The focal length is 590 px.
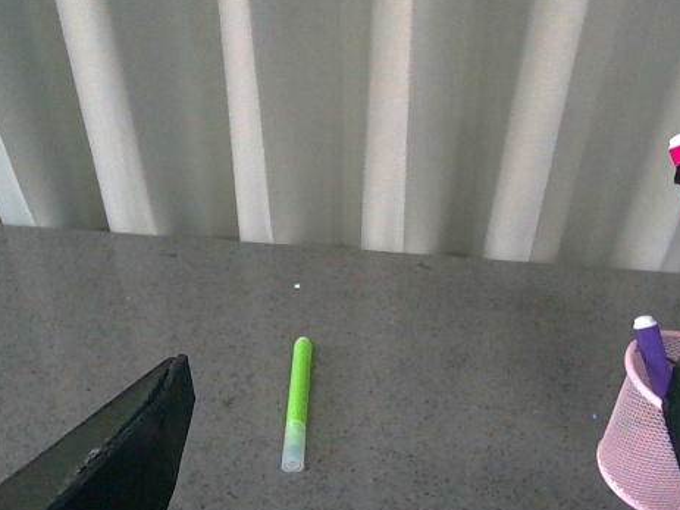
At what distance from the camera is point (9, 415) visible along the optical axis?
1.517 feet

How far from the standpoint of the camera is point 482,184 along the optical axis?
0.656 metres

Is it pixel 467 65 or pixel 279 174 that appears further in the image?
pixel 279 174

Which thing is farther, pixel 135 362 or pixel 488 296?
pixel 488 296

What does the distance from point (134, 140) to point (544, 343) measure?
47.2cm

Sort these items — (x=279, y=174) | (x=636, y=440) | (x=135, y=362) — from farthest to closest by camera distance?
(x=279, y=174) > (x=135, y=362) > (x=636, y=440)

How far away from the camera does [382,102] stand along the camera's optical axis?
0.588m

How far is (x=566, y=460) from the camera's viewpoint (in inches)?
16.86

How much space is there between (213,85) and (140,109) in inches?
3.16

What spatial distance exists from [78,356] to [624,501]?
0.453 metres

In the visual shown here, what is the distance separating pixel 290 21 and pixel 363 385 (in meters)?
0.347

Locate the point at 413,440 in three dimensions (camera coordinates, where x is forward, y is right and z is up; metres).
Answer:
(0.443, 0.056, -0.141)

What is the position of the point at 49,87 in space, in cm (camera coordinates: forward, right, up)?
(65.8, -31.9, 18.4)

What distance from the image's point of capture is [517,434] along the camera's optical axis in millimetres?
449

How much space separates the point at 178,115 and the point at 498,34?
0.353 meters

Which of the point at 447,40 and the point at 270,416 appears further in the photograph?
the point at 447,40

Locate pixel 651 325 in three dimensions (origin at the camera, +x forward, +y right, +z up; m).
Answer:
(0.376, 0.206, -0.047)

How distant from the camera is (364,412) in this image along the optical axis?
467mm

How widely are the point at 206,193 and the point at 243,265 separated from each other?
0.120 meters

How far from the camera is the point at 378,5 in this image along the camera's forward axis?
0.546 meters

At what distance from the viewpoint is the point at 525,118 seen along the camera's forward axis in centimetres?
58.5

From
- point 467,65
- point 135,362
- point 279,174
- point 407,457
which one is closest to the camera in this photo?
point 407,457

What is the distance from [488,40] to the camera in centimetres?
56.9
